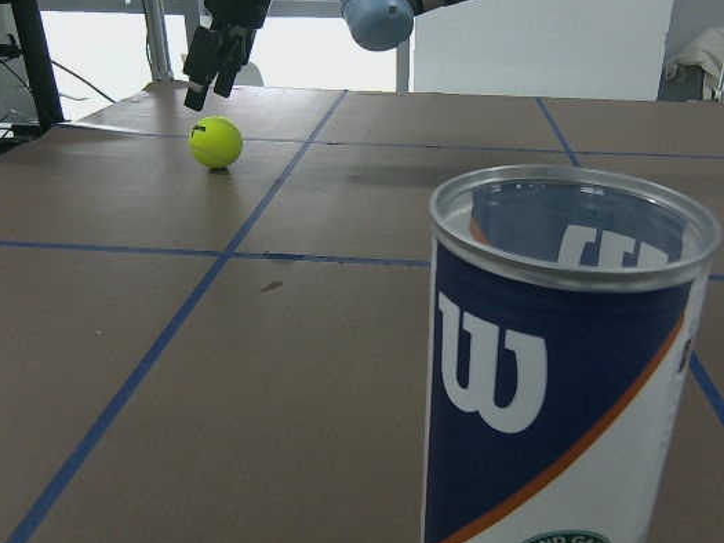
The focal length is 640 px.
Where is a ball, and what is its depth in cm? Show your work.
Pixel: (214, 139)
Endpoints: (196, 123), (233, 160)
Size in pixels = sqrt((233 - 196)^2 + (160 - 123)^2) = 52 px
True size ≈ 6.5 cm
Distance = focal length * true size / size in pixels = 640 * 6.5 / 52 = 80.0 cm
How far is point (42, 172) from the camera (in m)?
0.818
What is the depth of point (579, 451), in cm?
15.9
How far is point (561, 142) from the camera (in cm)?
102.8
